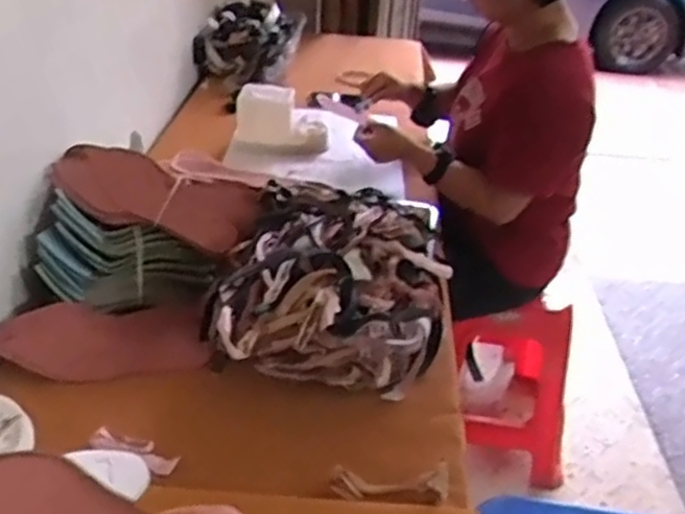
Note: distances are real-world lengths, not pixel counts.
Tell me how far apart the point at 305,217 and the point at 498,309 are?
669mm

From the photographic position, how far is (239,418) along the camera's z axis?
0.961m

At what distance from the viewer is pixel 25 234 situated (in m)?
0.978

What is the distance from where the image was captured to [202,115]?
1.794 m

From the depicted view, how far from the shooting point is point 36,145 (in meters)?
1.044

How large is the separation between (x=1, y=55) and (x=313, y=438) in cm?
62.8

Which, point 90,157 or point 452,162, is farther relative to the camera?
point 452,162

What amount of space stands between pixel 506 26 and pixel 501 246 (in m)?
0.460

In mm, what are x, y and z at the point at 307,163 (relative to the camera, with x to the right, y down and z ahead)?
(-73, -196, 1528)

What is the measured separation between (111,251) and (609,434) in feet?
4.291

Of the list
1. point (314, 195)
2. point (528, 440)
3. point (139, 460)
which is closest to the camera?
point (139, 460)

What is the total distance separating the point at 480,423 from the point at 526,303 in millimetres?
316

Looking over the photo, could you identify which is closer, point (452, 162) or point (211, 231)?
point (211, 231)

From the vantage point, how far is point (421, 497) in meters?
0.801

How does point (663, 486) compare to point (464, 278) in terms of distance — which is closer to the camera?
point (464, 278)

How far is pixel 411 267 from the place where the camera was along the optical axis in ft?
3.258

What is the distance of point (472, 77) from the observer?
156.9 centimetres

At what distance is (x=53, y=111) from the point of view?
1.091m

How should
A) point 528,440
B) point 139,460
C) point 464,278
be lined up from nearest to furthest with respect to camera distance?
point 139,460 → point 464,278 → point 528,440

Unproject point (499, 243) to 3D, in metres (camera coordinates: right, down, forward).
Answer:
(0.291, -0.024, 1.352)

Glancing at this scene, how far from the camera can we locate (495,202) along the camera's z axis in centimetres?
137.5

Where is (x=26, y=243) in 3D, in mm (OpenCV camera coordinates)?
(-422, -17, 977)

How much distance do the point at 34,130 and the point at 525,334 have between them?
1.108 meters
